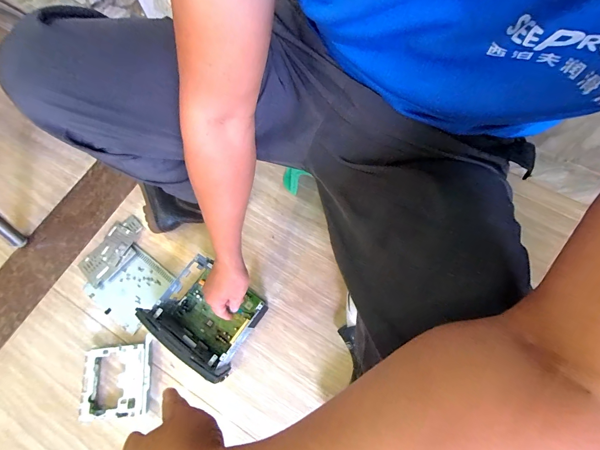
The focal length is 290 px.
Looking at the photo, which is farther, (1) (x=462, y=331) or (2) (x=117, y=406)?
(2) (x=117, y=406)

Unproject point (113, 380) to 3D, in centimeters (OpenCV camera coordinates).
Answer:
(-39.7, 33.3, 60.9)

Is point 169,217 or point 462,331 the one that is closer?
point 462,331

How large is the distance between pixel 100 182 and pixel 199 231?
32.4 cm

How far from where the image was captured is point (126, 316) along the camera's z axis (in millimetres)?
672

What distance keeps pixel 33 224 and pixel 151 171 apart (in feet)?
1.803

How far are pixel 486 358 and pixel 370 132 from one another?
0.273 m

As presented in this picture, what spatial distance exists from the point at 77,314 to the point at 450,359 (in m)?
0.797

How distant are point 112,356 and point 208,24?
26.62 inches

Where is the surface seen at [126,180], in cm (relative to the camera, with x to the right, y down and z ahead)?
(-48.2, -12.2, 79.2)

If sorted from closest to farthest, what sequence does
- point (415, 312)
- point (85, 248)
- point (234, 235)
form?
point (415, 312) → point (234, 235) → point (85, 248)

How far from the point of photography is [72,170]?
2.676ft

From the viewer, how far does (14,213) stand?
0.720 meters

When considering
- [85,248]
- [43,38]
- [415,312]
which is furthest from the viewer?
[85,248]

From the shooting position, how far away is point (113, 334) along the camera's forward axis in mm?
653

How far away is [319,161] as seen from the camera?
410 millimetres

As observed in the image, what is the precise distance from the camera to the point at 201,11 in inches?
9.10

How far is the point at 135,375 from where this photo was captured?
0.613 meters

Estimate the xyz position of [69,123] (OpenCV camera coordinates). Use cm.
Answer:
(-26.9, -11.9, 33.4)

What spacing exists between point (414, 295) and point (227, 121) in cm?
27.6

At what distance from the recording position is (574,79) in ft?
0.539

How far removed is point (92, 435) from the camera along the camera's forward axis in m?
0.604
